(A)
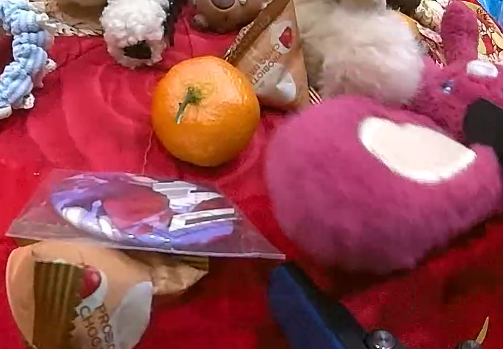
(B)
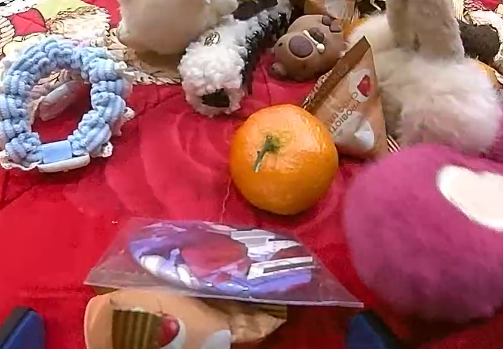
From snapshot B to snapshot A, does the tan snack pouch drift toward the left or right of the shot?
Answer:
left
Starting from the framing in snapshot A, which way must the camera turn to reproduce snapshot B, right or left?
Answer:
left
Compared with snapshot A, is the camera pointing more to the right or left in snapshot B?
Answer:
left
